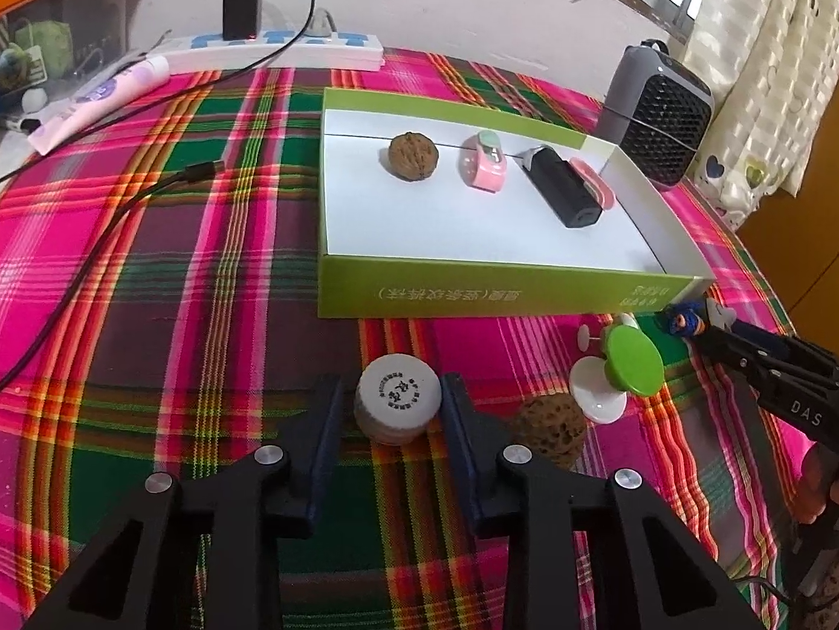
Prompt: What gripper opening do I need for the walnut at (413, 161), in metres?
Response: 0.030

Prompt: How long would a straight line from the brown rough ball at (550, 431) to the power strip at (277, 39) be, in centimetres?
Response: 39.7

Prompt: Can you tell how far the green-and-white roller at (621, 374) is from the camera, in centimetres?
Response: 11.7

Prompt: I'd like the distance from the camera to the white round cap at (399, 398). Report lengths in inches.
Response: 4.4

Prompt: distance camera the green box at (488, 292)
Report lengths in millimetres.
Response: 143

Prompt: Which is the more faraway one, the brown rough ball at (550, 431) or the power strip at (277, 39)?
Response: power strip

